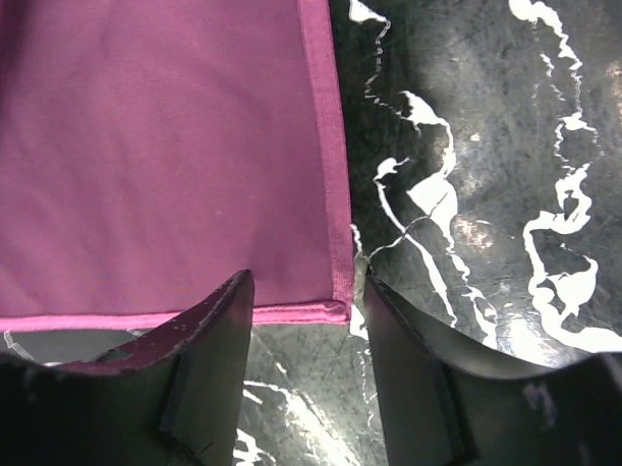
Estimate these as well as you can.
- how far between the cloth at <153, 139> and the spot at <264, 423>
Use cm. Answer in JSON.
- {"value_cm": 14}
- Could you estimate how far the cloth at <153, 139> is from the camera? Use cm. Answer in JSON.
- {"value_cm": 14}
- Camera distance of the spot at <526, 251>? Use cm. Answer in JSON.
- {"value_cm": 14}
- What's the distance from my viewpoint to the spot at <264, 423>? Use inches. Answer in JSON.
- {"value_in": 8}
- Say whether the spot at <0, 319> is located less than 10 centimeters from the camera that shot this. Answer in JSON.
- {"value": false}
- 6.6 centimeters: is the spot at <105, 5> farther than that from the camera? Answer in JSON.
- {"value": true}
